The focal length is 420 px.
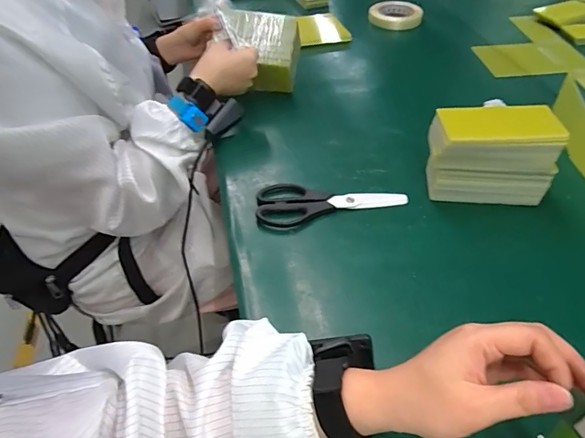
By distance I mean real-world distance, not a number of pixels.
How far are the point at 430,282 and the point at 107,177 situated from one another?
40.2 centimetres

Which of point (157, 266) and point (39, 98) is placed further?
point (157, 266)

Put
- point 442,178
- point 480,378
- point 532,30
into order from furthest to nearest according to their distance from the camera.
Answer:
point 532,30 → point 442,178 → point 480,378

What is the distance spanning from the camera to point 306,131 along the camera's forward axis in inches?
27.51

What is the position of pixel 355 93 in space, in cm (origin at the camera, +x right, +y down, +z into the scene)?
(11.6, -23.0, 75.9)

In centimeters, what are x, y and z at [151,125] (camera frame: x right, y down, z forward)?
(-18.2, -12.3, 57.7)

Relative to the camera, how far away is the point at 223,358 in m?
0.329

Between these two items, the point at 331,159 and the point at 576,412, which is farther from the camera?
the point at 331,159

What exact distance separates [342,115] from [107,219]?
15.36 inches

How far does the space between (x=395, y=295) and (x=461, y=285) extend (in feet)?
0.244

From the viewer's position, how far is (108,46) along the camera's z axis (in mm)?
527

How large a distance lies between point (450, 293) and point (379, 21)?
2.539ft

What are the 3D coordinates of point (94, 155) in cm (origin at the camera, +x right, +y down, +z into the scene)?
(-22.9, -7.5, 52.3)

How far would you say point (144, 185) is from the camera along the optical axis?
1.935ft

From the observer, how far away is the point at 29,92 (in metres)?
0.464

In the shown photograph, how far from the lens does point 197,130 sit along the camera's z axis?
2.082 feet

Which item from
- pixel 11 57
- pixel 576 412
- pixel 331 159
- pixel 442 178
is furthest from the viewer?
pixel 331 159

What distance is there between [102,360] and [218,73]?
0.434 metres

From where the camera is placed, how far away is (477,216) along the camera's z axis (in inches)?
20.64

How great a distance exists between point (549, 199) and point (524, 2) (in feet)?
2.863

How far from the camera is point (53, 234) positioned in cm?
64.4

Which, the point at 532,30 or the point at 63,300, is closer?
the point at 63,300

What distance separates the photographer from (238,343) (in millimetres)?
342
